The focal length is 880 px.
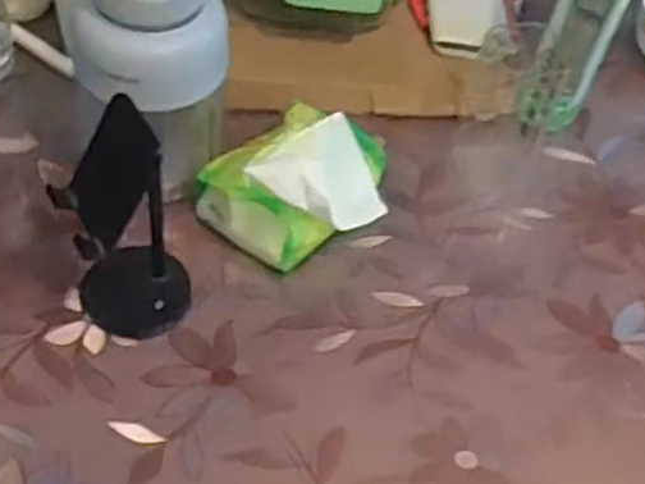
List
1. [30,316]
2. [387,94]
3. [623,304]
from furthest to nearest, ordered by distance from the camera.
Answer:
[387,94] → [623,304] → [30,316]

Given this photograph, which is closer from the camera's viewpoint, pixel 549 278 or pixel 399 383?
pixel 399 383

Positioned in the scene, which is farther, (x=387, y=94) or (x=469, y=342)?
(x=387, y=94)

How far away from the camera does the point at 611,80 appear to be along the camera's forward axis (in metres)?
0.889

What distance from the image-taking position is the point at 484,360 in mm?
661

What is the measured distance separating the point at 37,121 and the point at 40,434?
29.7cm

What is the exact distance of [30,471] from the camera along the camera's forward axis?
56.4cm

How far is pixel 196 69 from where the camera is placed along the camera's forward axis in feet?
2.114

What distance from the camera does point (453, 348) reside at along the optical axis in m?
0.663

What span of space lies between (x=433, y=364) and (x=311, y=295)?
10.7 cm

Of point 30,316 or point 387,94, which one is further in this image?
point 387,94

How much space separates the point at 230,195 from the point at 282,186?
0.044 meters

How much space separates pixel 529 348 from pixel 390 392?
0.118 m

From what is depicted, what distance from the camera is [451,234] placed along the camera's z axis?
0.733m

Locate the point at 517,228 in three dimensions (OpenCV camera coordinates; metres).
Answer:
(0.164, -0.011, 0.742)

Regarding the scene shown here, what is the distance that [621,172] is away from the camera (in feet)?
2.609

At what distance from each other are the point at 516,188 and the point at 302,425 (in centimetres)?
29.7

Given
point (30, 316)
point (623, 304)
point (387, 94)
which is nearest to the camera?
point (30, 316)

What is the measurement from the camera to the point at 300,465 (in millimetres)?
589

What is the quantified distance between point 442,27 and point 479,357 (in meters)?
0.351

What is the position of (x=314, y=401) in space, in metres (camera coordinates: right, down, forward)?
(-0.006, 0.113, 0.623)

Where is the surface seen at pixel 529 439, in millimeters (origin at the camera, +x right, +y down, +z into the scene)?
(145, 139, 620)

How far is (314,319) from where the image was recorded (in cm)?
66.9
